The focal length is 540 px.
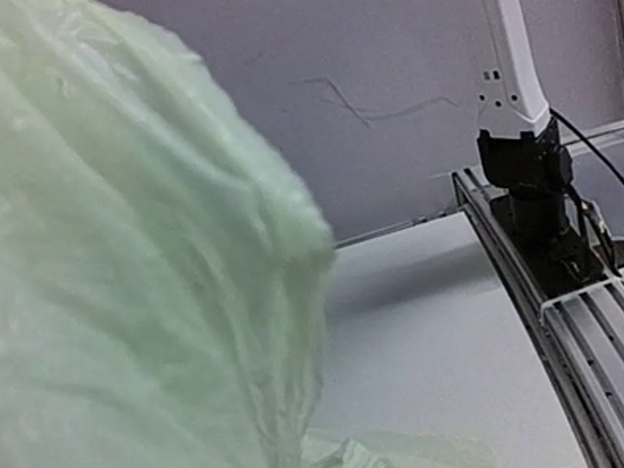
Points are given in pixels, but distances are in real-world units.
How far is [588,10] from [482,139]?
0.325 meters

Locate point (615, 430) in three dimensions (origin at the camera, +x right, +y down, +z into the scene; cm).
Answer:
(24.0, 14.9, 35.6)

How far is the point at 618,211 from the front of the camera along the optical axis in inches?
22.63

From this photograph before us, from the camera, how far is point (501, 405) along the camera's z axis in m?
0.434

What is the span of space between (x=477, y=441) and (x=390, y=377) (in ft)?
0.394

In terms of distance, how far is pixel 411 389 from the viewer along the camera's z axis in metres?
0.486

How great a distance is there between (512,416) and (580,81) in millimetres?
500

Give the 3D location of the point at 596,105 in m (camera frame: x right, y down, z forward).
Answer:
(0.413, -0.192, 0.697)

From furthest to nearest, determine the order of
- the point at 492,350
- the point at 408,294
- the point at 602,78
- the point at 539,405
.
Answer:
the point at 602,78
the point at 408,294
the point at 492,350
the point at 539,405

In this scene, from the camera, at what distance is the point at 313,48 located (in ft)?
2.154

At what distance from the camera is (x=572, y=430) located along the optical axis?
0.385 meters

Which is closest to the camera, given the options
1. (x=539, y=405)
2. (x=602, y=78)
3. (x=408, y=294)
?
(x=539, y=405)

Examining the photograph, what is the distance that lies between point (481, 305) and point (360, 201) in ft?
0.877

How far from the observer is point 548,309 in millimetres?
494

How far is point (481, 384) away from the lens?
18.15 inches

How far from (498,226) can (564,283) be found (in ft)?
0.446

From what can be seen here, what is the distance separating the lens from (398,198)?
0.760m

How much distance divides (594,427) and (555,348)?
99mm

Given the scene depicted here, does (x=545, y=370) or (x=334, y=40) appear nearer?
(x=545, y=370)

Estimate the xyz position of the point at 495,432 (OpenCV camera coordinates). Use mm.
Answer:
(156, 164, 413)

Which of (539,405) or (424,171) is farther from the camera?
(424,171)

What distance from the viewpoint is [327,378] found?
1.761 feet

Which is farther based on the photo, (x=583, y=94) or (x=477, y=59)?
(x=583, y=94)
